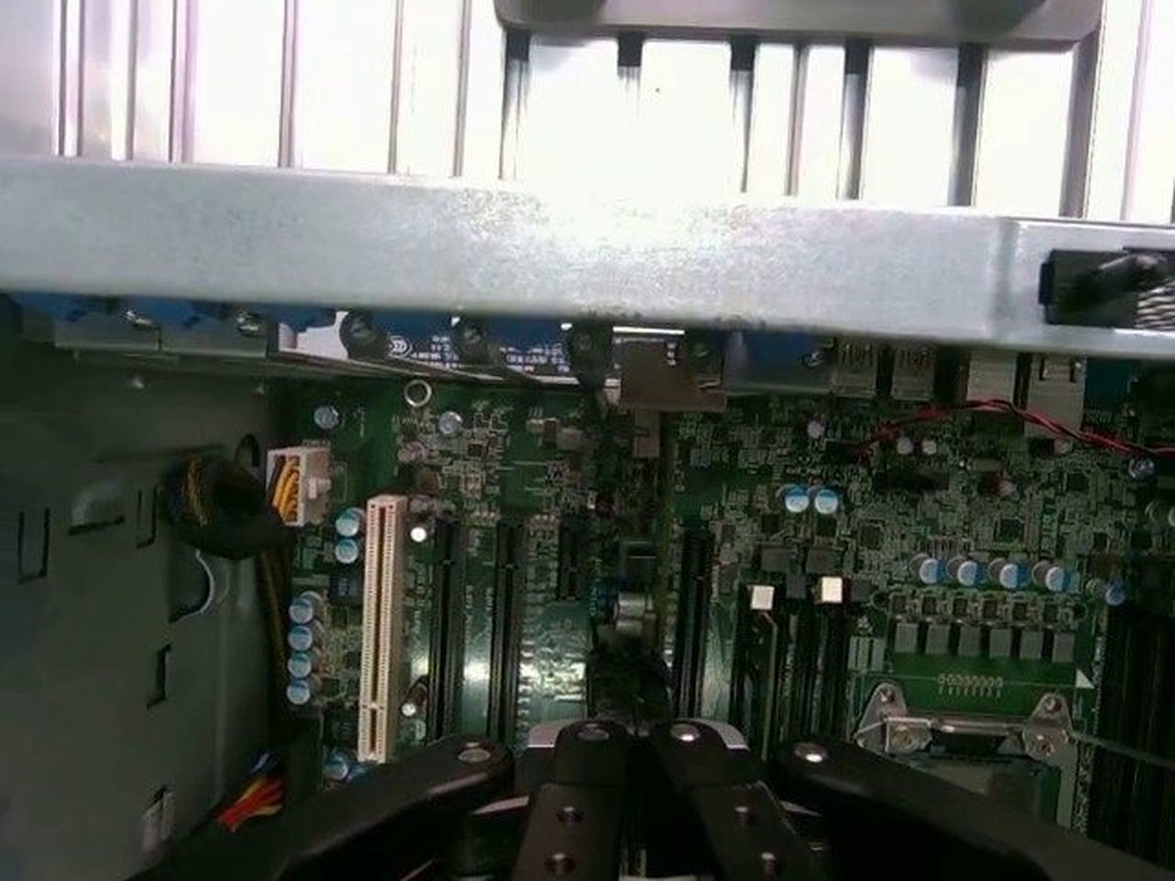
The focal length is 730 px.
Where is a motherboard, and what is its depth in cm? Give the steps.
Position in the image: (884, 579)
Edges: (297, 572), (1111, 620)
Apparent size = sqrt((1111 - 297)**2 + (620 - 572)**2) = 815 px
Actual size ~ 27.3 cm
Depth = focal length * actual size / apparent size = 730 * 27.3 / 815 = 24.5 cm
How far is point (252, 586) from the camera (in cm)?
23.3
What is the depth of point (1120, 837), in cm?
24.1
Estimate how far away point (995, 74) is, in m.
0.251
